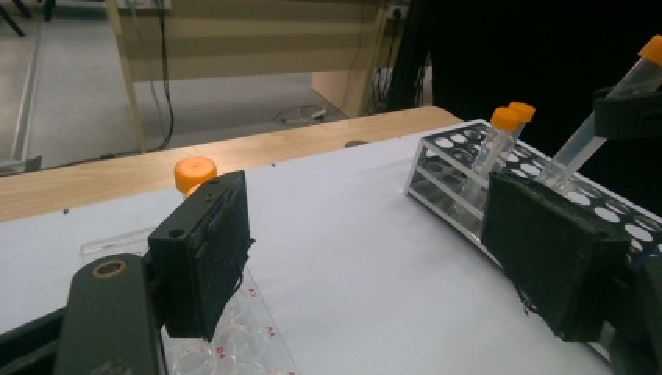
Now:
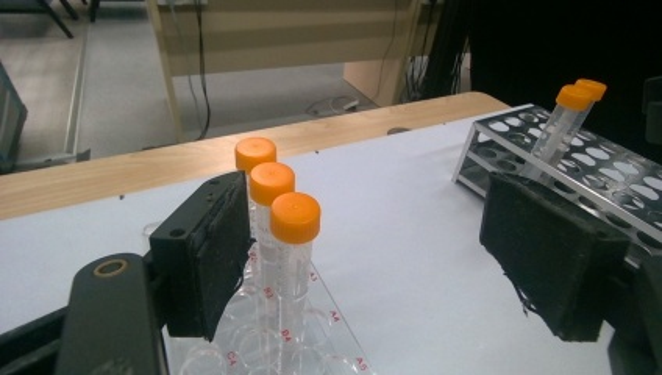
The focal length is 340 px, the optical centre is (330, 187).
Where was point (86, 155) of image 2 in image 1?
[37, 162]
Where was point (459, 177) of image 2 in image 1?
[410, 190]
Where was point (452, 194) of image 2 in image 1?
[402, 207]
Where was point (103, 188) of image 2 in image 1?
[47, 202]
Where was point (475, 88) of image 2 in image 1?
[435, 101]
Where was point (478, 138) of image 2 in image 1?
[426, 153]
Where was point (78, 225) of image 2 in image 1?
[14, 243]
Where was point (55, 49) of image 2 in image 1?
[4, 48]
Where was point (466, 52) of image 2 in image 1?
[428, 65]
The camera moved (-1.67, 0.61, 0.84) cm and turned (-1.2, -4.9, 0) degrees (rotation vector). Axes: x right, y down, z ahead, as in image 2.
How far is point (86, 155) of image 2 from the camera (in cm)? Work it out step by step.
Same point in image 1: (37, 162)
Lens distortion: small
Corrected for the turn = (37, 162) rotated by (1.2, 4.9, 0) degrees = (84, 157)
Disparity in x = 84 − 86 = -2 px, too small to triangulate
Depth by eye ≈ 147.8 cm
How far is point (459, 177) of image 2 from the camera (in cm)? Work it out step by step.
Same point in image 1: (410, 190)
Lens distortion: small
Corrected for the turn = (410, 190) rotated by (1.2, 4.9, 0) degrees = (441, 183)
Disparity in x = 441 − 459 = -18 px
Pixels from centre = 441 − 330 = 111 px
Depth = (focal length × move right − pixels from centre × move ahead) / disparity = (340 × (-1.67) − 111 × 0.84) / (-18) = (-567.8 − 93.24) / (-18) = -661.04 / (-18) = 36.7 cm
